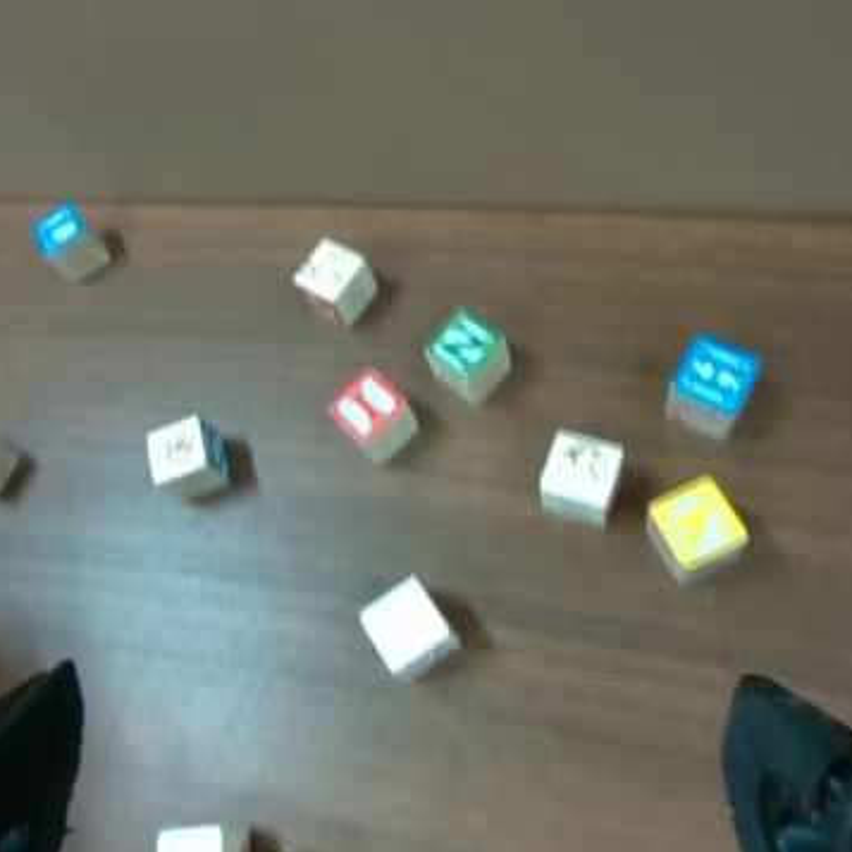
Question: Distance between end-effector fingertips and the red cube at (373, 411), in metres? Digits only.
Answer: 0.288

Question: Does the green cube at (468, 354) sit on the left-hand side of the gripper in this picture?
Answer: no

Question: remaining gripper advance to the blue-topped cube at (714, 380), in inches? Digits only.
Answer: 9.8

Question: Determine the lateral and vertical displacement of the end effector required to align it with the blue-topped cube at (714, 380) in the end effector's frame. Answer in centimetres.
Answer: 13.6 to the right; 5.2 down

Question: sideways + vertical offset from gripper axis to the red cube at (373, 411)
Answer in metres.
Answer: 0.016 to the left; 0.079 down

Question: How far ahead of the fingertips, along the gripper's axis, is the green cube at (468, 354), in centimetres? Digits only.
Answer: 28.8

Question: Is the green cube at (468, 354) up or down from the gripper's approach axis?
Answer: down

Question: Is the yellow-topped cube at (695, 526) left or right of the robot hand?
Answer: right

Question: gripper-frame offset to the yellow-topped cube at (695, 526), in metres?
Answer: 0.121 to the right; 0.100 down; 0.206 forward

